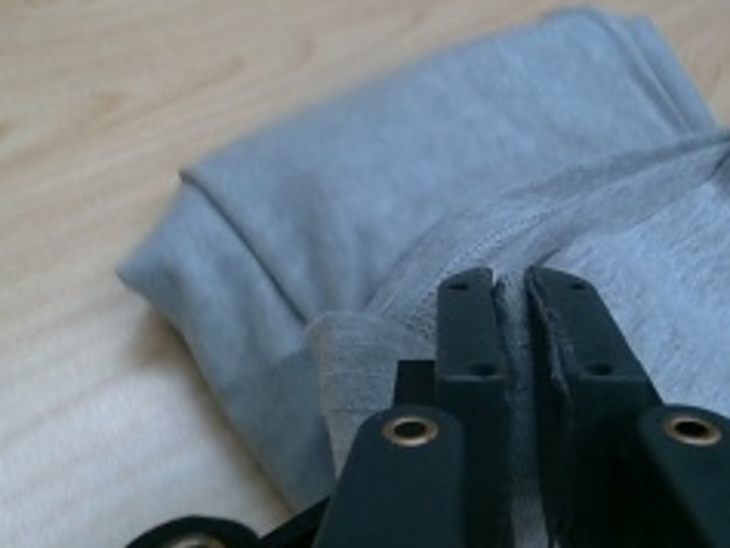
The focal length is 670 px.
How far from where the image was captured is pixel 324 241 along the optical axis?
17.7 cm

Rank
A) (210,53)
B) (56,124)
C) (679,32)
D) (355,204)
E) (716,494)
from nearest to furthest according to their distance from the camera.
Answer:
(716,494)
(355,204)
(56,124)
(210,53)
(679,32)

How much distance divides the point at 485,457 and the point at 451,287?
0.04 m

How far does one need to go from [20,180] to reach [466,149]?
13.5cm

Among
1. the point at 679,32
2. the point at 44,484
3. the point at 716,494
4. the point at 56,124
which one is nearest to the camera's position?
the point at 716,494

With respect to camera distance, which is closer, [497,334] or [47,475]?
[497,334]

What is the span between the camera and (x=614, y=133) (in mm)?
232

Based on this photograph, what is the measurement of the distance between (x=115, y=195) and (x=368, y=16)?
146mm

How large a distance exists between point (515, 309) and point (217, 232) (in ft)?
0.31

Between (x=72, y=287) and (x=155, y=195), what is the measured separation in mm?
41

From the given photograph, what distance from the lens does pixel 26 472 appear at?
0.17 metres

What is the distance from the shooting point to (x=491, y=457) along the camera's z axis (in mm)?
77

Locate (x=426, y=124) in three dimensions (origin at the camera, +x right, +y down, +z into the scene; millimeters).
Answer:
(20, -48, 213)

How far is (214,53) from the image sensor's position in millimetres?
265

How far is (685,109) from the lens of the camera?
9.84 inches

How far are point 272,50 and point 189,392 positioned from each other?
0.15 meters

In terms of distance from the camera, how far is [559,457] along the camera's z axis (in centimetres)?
7.9

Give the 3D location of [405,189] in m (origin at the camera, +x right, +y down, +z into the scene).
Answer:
(0.012, -0.025, 0.198)

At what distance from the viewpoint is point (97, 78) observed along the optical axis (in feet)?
0.80

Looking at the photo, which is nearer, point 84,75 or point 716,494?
point 716,494

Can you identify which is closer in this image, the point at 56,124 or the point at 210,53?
the point at 56,124

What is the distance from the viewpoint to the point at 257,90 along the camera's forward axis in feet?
0.85

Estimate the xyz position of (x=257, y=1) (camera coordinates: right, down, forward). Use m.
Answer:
(-0.044, -0.114, 0.290)
